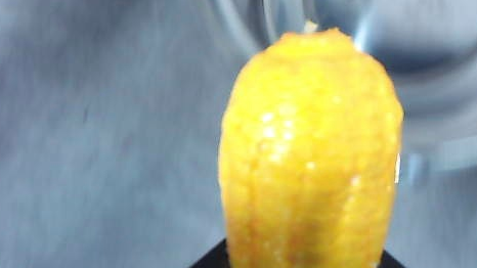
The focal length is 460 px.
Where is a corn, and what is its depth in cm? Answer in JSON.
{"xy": [312, 120], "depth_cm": 9.0}
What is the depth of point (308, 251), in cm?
9.7
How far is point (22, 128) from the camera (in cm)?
39.7
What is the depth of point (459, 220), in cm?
34.3
